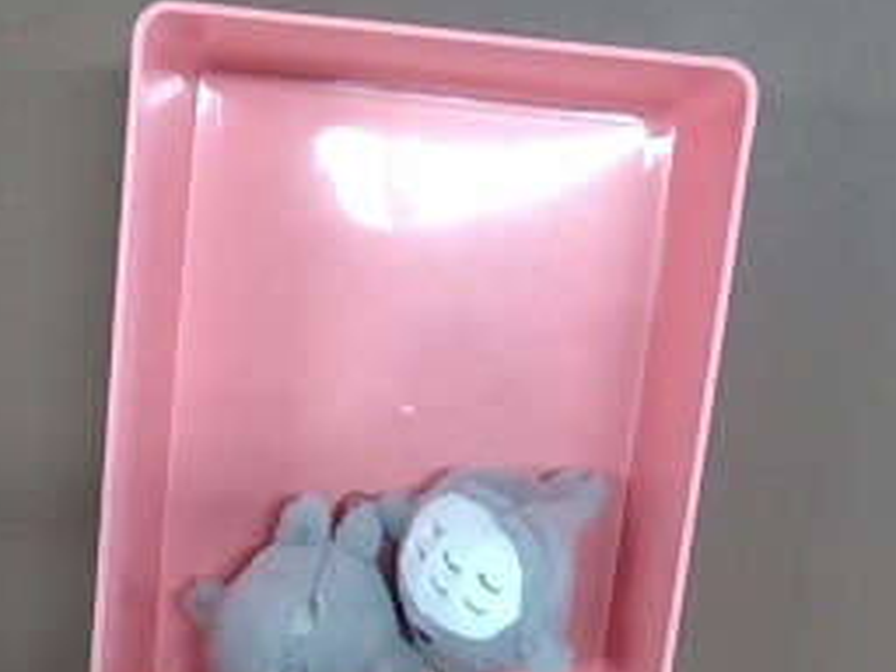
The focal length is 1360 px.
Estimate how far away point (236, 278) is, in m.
0.632
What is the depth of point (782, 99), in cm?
61.0
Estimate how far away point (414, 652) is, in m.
0.636
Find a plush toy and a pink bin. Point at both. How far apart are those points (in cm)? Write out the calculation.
Plush toy: pixel (306, 638), depth: about 59.5 cm
Pink bin: pixel (421, 253), depth: about 62.8 cm
Difference in the image plane: about 18.3 cm
Depth difference = 62.8 - 59.5 = 3.3 cm
Total distance = sqrt(difference in the image plane^2 + depth difference^2) = sqrt(18.3^2 + 3.3^2) = 18.6 cm
